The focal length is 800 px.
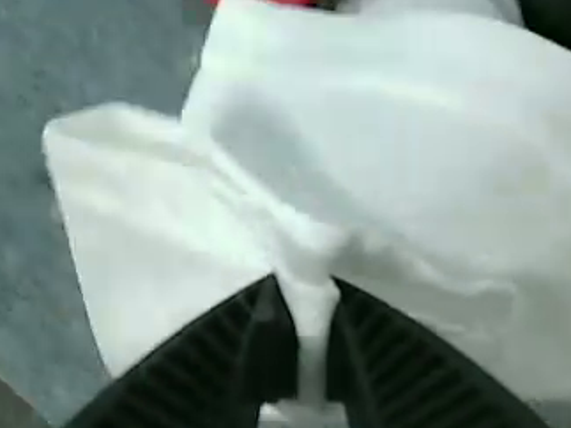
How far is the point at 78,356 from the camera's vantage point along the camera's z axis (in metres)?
0.33

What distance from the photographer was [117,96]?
32.9 cm

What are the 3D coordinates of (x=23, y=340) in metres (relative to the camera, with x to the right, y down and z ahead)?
(-0.106, 0.051, 0.340)

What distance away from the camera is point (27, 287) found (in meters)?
0.34

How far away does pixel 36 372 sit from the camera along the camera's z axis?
337 mm

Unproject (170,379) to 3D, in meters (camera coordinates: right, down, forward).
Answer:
(-0.015, 0.021, 0.106)

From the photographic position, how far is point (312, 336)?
129 millimetres

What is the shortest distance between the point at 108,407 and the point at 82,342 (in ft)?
0.78

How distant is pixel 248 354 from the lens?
0.369ft

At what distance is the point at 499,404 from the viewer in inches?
3.87

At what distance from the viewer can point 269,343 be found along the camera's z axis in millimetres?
119

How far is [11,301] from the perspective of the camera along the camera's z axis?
344 millimetres

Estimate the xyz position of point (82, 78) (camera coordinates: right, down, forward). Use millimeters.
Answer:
(-84, -56, 336)
